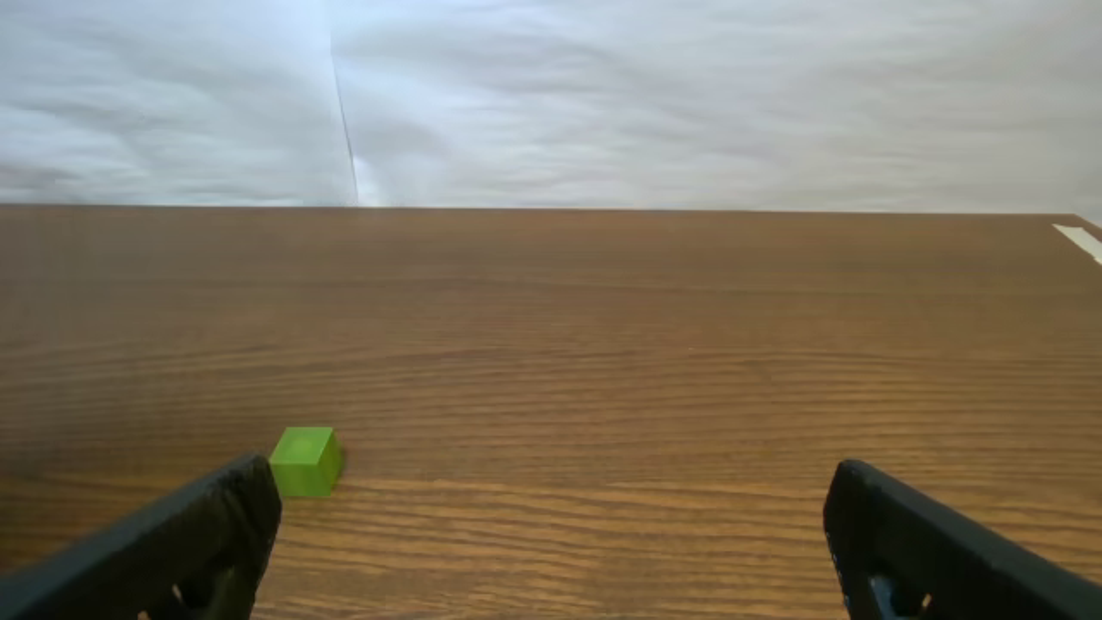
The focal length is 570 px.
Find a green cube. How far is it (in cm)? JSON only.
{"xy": [307, 464], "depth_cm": 28.6}
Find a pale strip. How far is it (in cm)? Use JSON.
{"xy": [1083, 243], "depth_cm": 55.8}
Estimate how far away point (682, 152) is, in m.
0.60
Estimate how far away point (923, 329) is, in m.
0.43
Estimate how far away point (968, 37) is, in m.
0.53
